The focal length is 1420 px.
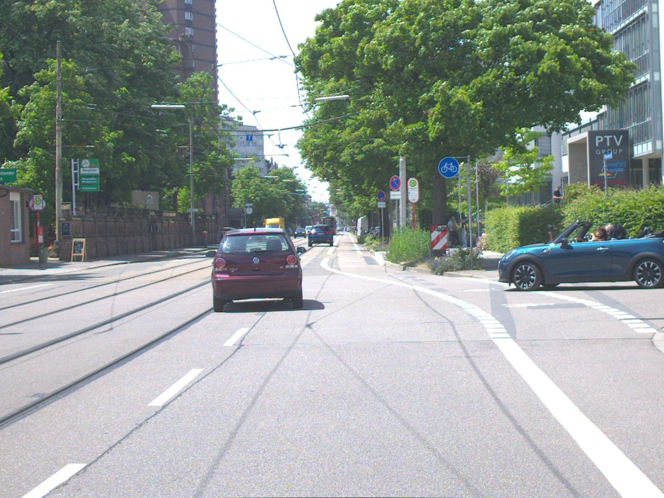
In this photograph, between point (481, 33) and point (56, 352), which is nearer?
point (56, 352)

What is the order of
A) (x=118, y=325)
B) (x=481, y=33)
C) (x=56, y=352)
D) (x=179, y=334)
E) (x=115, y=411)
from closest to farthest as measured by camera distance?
(x=115, y=411) → (x=56, y=352) → (x=179, y=334) → (x=118, y=325) → (x=481, y=33)

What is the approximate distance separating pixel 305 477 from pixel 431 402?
3815 millimetres

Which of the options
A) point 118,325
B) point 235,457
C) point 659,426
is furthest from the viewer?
point 118,325

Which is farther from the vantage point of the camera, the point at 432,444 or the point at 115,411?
the point at 115,411

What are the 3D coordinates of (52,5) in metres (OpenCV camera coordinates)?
(-15.38, -13.31, 78.29)

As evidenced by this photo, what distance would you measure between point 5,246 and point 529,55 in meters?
28.0

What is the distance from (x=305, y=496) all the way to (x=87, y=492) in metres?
1.29

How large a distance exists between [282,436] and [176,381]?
3952 millimetres

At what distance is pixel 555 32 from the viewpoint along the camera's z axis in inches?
1685

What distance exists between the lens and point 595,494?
841cm

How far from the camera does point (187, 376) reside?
48.8ft

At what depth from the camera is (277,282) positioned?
2423 cm

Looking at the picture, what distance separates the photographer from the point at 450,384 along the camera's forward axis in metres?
14.0

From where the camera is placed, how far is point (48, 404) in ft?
42.0

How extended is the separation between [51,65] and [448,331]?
6321cm

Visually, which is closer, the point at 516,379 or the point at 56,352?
the point at 516,379

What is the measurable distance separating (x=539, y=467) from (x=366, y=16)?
3627cm

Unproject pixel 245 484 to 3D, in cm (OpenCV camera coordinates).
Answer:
(-53, 142, 861)

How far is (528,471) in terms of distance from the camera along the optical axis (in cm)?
911

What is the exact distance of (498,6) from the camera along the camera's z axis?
4406 cm

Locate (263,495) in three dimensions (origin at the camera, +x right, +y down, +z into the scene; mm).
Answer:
(-395, 1415, 8215)

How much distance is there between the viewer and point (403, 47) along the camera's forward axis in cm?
4213
